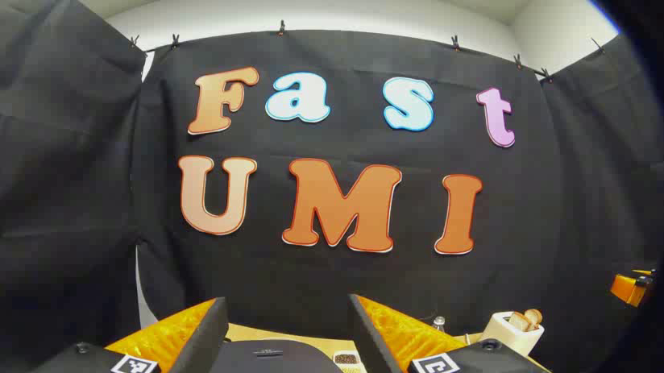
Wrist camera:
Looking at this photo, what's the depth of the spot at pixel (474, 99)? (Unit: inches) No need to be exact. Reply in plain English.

Measured from the camera, the spot at pixel (474, 99) is 31 in away.

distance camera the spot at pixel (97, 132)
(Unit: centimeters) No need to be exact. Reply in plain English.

The z-distance from the camera to the spot at pixel (97, 132) is 65 cm.

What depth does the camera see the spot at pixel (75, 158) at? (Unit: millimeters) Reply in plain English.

In camera coordinates, the spot at pixel (75, 158) has a depth of 545 mm.

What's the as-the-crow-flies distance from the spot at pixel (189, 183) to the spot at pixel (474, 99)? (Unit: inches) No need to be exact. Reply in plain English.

The Euclidean distance from the spot at pixel (189, 183) to the spot at pixel (474, 99) measures 43 in.

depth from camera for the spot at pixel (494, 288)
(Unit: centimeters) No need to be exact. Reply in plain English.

In this image, the depth of the spot at pixel (494, 288) is roughly 71 cm.

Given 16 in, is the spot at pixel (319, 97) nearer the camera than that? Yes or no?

No.

